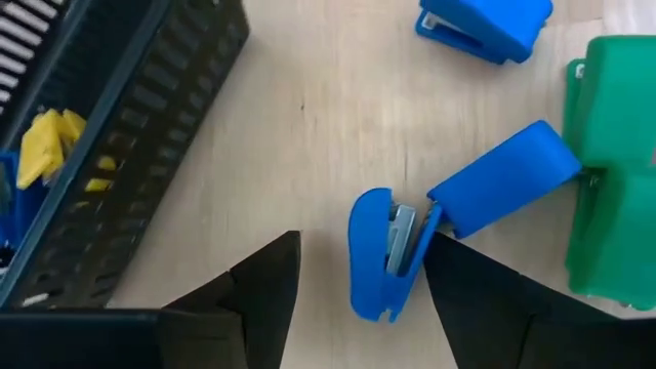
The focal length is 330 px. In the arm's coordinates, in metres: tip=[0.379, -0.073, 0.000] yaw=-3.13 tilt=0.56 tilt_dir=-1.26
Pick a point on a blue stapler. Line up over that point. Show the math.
Blue stapler: at (381, 257)
Going straight down, the gripper lands at: (361, 245)
Gap right in the image ~ 0.007 m
Gap up in the image ~ -0.003 m
Image right, in the arm's axes = (cos(yaw), sin(yaw)) = (cos(-3.13), sin(-3.13)) = (-1.000, -0.012)
Image up, in the arm's axes = (-sin(yaw), cos(yaw)) = (0.012, -1.000)
Move = gap right * image right + gap up * image up = 0.007 * (-1.000, -0.012) + (-0.003) * (0.012, -1.000) = (-0.007, 0.003) m
Target = tip + move = (0.379, -0.073) + (-0.007, 0.003) = (0.372, -0.070) m
Length of the move = sqrt((-0.007)**2 + 0.003**2) = 0.008 m
Lined up before moving (within 0.02 m)? 0.008 < 0.02, so yes
